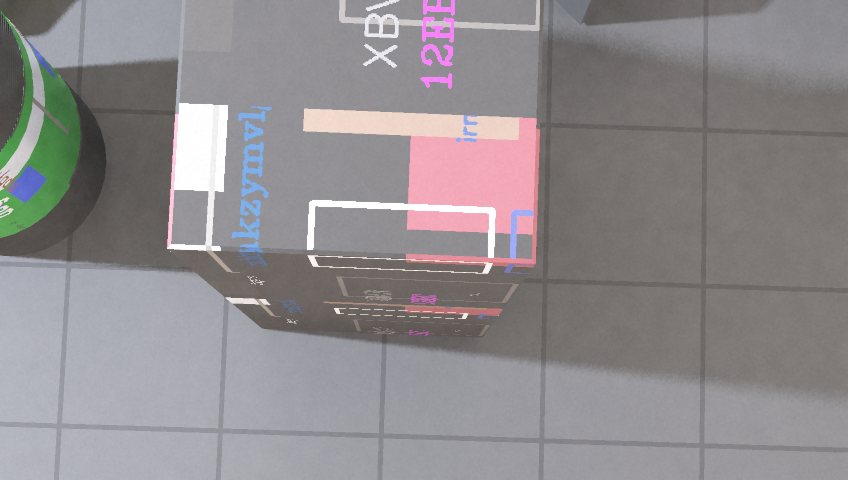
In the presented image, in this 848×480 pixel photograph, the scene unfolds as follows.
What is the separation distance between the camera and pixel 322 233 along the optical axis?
310 mm

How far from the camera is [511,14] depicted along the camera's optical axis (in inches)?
12.43

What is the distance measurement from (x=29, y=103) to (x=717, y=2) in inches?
9.13

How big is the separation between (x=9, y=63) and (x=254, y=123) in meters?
0.110

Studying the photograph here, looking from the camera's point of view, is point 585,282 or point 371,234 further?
point 585,282

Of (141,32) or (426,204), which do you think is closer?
(426,204)

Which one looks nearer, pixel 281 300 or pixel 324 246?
pixel 324 246

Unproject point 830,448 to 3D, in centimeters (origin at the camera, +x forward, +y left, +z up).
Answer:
(51.7, -12.8, -6.6)

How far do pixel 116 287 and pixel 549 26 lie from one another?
16.2 cm

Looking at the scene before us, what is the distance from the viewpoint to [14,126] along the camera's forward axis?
0.410 metres

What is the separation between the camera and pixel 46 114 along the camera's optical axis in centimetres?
43.8

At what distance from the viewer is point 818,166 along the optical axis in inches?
20.81

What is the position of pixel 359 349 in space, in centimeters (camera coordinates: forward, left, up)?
(51.9, 2.0, -3.5)

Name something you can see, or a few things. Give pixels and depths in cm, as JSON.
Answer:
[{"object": "box", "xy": [359, 160], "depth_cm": 31.2}]

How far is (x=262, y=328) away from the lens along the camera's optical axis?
518 millimetres

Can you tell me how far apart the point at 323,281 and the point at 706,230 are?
0.200 meters

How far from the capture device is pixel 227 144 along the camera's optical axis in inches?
12.28

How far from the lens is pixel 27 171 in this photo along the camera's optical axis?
0.439 metres
